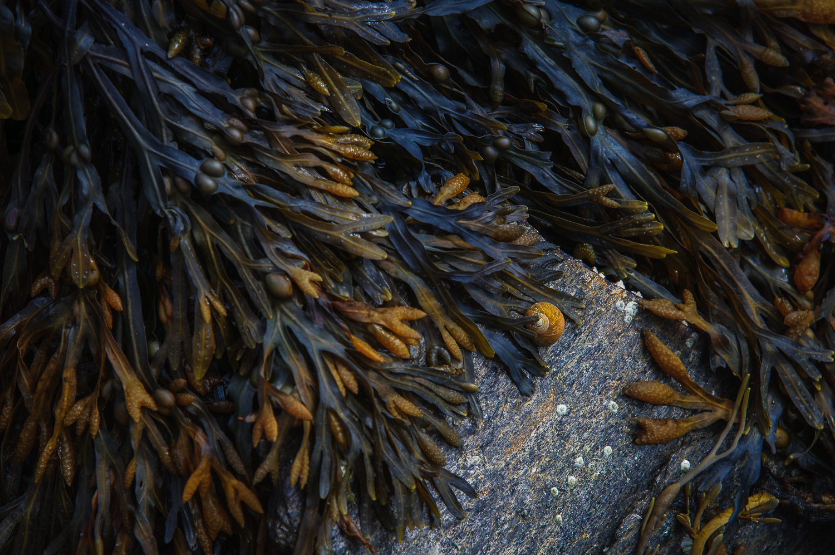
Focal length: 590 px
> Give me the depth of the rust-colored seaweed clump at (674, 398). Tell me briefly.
Maybe 0.226 metres.
